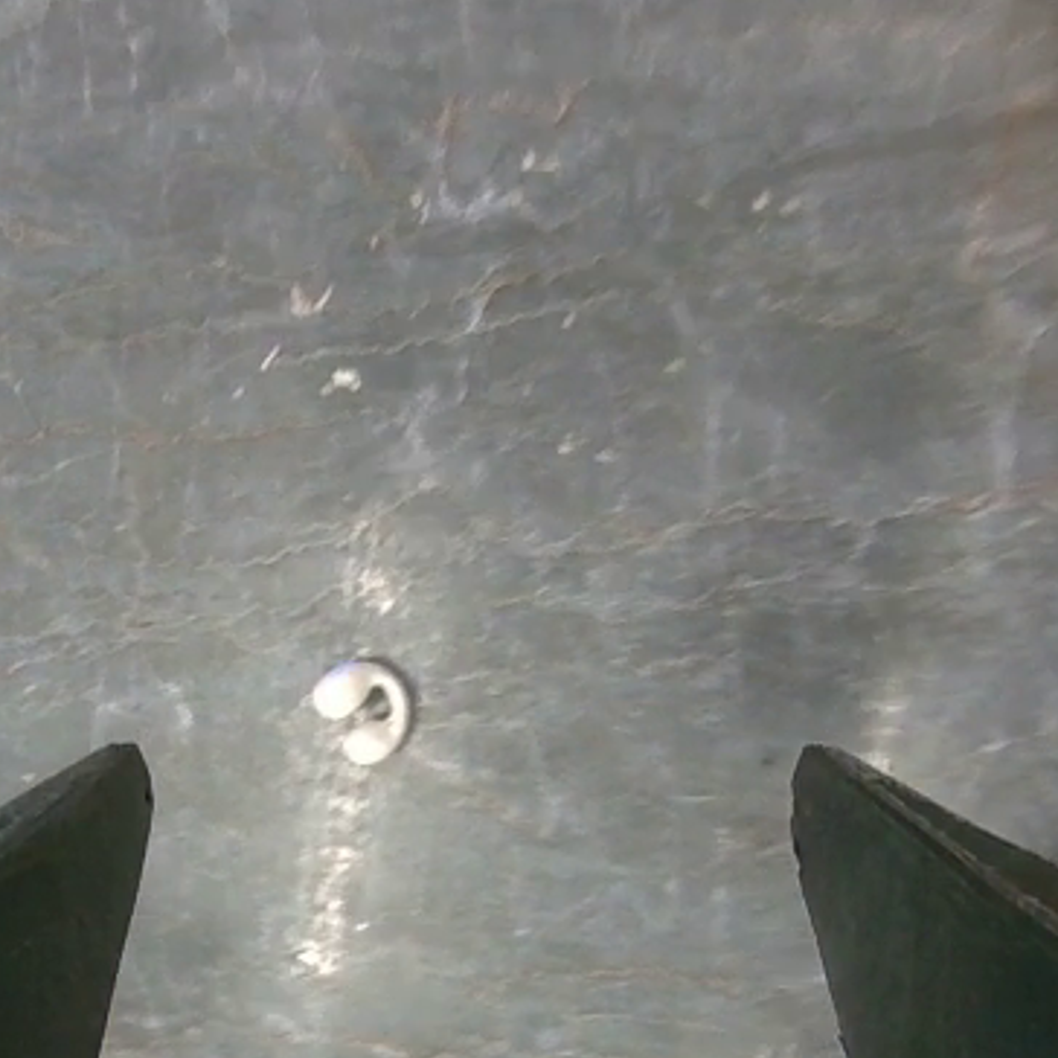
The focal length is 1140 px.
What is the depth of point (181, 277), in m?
0.321
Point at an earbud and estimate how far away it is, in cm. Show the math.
Position in the image: (367, 693)
Edges: (340, 663), (397, 751)
Size in pixels = √((397 − 340)² + (751 − 663)²) = 105 px
Actual size ≈ 2.8 cm
Distance = focal length × actual size / size in pixels = 1140 × 2.8 / 105 = 30.4 cm
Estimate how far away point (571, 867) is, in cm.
30.6
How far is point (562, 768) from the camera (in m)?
0.305
